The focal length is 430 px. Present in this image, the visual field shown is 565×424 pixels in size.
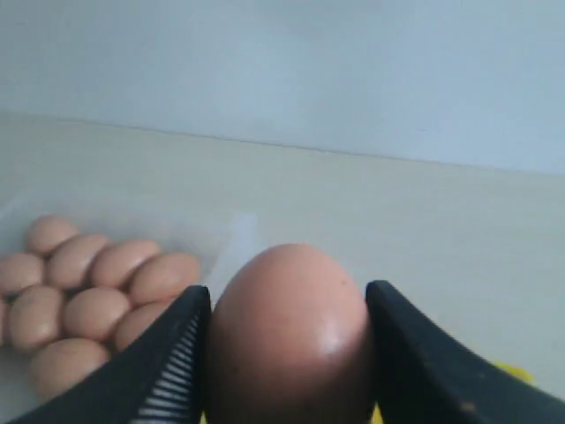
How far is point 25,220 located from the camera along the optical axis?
1.572ft

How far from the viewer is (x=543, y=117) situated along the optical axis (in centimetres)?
43.2

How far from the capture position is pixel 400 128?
0.488m

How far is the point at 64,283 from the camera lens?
1.199ft

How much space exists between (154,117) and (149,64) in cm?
7.7

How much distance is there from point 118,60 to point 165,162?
13.7 centimetres

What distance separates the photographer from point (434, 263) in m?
0.394

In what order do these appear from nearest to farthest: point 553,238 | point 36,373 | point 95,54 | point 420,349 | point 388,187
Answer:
1. point 420,349
2. point 36,373
3. point 553,238
4. point 388,187
5. point 95,54

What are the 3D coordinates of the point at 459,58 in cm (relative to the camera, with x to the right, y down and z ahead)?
(16.9, -13.0, 41.7)

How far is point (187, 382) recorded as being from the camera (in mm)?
94

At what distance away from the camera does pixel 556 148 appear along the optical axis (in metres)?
0.450

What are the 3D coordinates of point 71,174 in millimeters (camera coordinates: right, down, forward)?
(-256, -26, 535)

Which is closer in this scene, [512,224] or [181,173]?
[512,224]

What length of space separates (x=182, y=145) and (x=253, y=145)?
0.094 metres

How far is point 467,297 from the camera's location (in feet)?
1.201

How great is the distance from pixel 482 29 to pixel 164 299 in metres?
0.359

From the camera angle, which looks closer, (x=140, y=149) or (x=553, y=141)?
(x=553, y=141)

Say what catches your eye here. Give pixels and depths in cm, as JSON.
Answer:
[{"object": "brown egg", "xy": [291, 362], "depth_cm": 8.7}]
